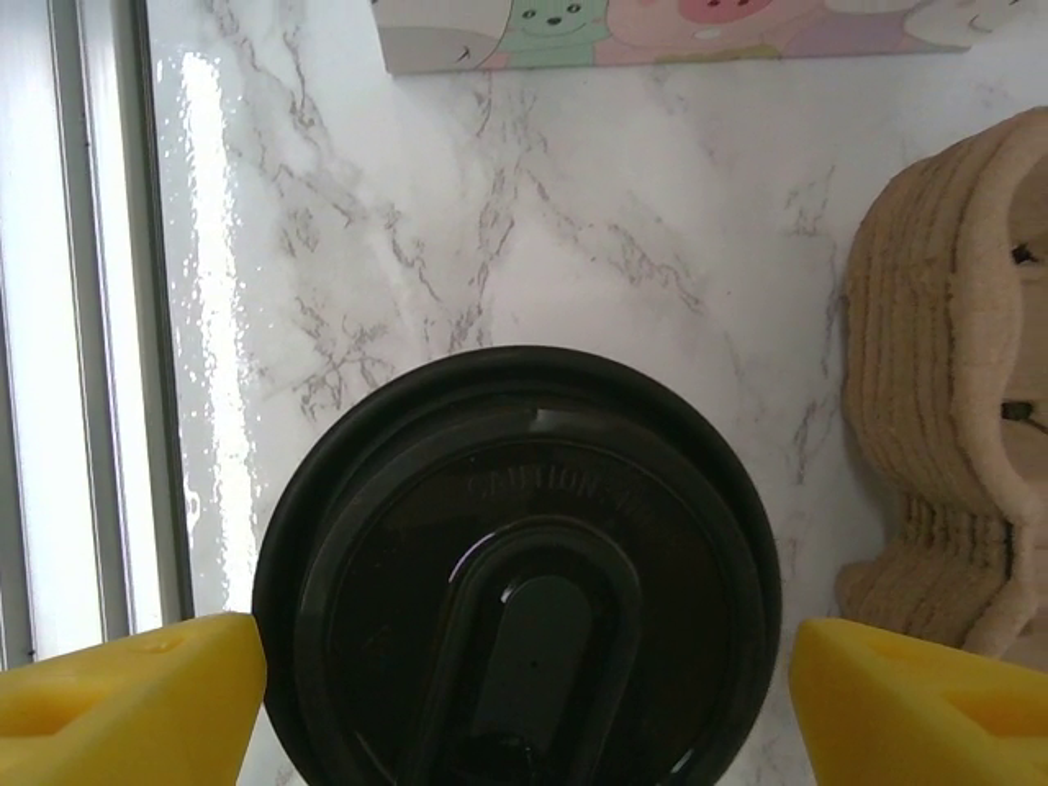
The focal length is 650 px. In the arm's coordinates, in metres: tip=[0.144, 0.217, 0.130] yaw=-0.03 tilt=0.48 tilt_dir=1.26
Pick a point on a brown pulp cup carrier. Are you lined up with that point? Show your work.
Brown pulp cup carrier: at (947, 271)
Spot straight below the gripper: (526, 643)
Gap right in the picture ≈ 0.104 m
Gap up in the picture ≈ 0.065 m
Picture right, in the arm's axes = (cos(yaw), sin(yaw)) = (cos(-0.03), sin(-0.03)) = (1.000, -0.030)
Picture up, in the arm's axes = (-sin(yaw), cos(yaw)) = (0.030, 1.000)
Move = gap right · picture right + gap up · picture up = 0.104 · (1.000, -0.030) + 0.065 · (0.030, 1.000) = (0.106, 0.062) m
New position = tip + move = (0.144, 0.217) + (0.106, 0.062) = (0.250, 0.279) m
Length of the move = √(0.106² + 0.062²) = 0.123 m
Lined up (within 0.02 m)? 0.123 ≥ 0.02, so no
